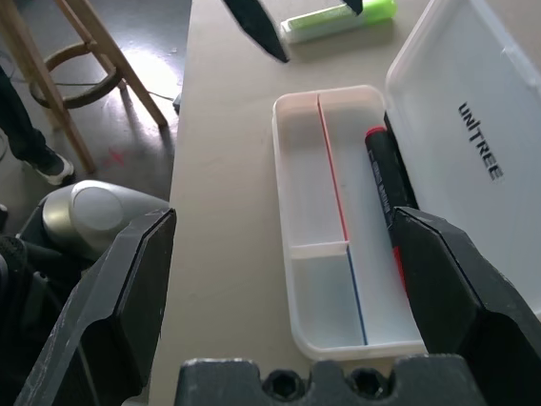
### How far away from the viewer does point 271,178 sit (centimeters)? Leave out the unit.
27.9

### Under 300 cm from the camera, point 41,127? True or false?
true

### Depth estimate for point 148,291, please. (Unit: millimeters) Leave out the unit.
95

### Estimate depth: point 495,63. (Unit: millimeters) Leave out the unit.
194

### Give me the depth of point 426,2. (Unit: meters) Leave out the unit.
0.382

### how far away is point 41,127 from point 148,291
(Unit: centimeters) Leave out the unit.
156.3

